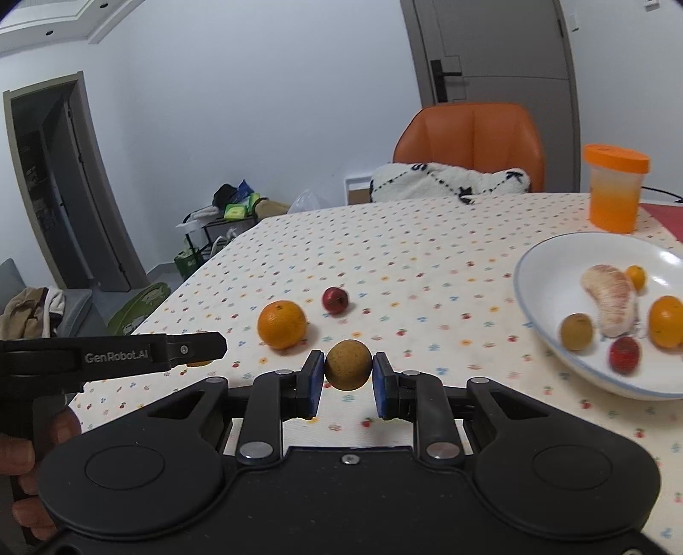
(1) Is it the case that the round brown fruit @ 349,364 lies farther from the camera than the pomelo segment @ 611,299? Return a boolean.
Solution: False
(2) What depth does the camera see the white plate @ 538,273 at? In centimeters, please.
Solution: 23.2 cm
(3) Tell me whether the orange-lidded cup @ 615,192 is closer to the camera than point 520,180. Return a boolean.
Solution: True
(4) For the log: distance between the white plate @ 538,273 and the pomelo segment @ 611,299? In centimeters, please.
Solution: 6.9 cm
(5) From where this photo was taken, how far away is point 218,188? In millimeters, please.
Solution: 1870 mm
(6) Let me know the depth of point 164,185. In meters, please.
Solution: 2.028 m
